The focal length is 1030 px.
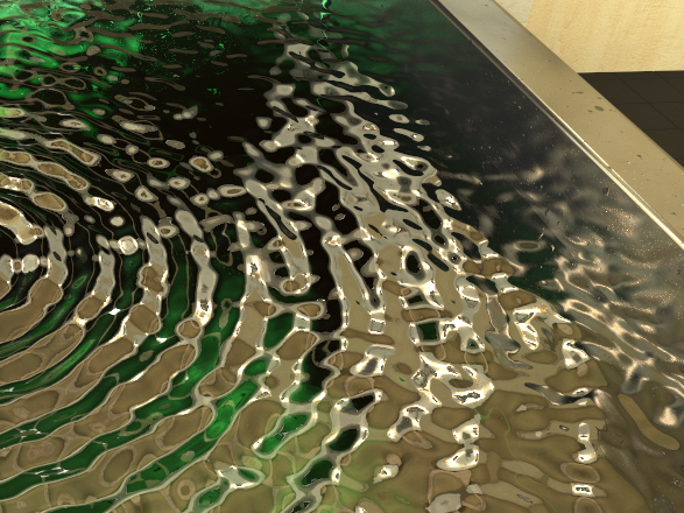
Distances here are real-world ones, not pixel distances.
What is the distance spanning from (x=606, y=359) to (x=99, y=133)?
2.08ft

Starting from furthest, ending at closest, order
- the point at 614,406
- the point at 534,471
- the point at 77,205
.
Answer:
the point at 77,205, the point at 614,406, the point at 534,471

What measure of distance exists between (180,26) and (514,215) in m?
0.60

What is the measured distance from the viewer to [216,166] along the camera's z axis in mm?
1207

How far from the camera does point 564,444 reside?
3.00 feet

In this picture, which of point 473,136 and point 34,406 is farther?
point 473,136

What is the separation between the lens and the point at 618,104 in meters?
3.09

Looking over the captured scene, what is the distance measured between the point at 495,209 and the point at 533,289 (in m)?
0.16

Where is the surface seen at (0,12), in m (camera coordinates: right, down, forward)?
(-0.49, -0.35, 1.46)

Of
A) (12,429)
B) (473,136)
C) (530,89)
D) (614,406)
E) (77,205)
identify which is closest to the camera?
(12,429)

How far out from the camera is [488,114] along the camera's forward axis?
4.33ft

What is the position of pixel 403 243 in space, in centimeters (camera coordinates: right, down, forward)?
(7, -1, 114)

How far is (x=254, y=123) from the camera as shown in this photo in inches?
51.4

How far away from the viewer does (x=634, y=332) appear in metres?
1.08

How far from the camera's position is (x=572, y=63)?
10.5 ft

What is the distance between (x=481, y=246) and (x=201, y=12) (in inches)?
26.3

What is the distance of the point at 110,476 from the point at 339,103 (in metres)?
0.72

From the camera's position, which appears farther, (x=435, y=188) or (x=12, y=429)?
(x=435, y=188)

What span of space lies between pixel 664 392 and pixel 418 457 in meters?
0.28

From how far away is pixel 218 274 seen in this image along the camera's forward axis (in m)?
1.04

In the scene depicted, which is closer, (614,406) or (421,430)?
(421,430)

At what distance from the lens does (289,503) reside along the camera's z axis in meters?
0.81

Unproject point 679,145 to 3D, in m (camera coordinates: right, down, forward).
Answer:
(0.93, -0.31, 2.93)
